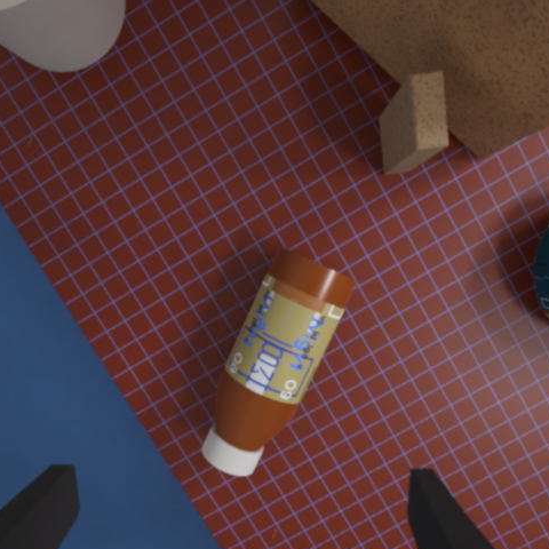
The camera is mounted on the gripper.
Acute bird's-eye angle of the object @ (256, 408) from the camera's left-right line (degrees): 66
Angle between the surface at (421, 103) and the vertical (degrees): 90
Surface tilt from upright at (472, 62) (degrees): 0
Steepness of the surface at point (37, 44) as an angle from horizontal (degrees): 87
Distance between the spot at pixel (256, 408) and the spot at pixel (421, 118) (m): 0.147
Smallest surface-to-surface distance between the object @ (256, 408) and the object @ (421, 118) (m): 0.059
